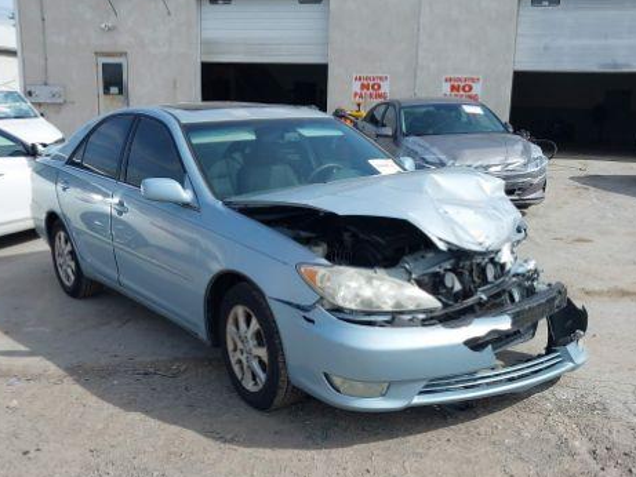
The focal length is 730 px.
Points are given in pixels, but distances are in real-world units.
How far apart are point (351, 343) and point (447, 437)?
2.52 ft

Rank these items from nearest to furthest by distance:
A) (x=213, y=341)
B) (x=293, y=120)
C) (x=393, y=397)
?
(x=393, y=397)
(x=213, y=341)
(x=293, y=120)

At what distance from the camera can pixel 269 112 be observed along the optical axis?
5.20 m

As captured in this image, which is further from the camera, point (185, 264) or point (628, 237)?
point (628, 237)

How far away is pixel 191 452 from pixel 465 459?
134 centimetres

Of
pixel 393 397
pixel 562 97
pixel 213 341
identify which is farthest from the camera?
pixel 562 97

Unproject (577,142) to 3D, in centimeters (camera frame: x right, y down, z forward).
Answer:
(822, -303, 2311)

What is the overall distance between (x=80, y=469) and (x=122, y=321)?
2245 mm

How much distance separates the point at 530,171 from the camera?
8844 millimetres

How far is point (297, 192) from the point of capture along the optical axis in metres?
4.11

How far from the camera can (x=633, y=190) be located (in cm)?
1138

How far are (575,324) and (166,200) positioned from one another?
2471 millimetres

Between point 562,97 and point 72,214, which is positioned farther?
point 562,97

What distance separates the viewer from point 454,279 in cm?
372

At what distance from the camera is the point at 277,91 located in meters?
26.4

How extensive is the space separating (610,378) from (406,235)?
1.58 meters

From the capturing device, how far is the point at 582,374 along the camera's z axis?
173 inches

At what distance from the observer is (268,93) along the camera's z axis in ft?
86.4

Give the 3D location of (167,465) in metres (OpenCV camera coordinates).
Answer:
(-0.72, 1.09, 3.46)

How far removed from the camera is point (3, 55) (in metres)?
35.7

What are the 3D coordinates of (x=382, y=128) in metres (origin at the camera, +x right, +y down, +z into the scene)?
(0.90, -1.52, 10.23)

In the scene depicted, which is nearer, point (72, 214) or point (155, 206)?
point (155, 206)

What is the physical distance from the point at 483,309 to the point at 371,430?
0.85m
